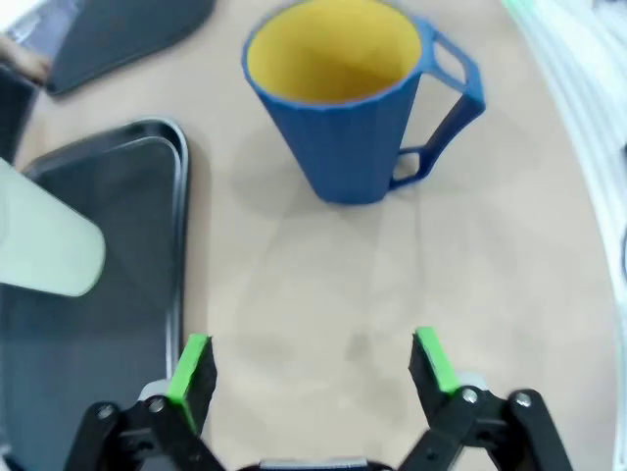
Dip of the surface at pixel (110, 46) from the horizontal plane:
1°
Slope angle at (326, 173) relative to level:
84°
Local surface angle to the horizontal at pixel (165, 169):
1°
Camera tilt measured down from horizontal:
70°
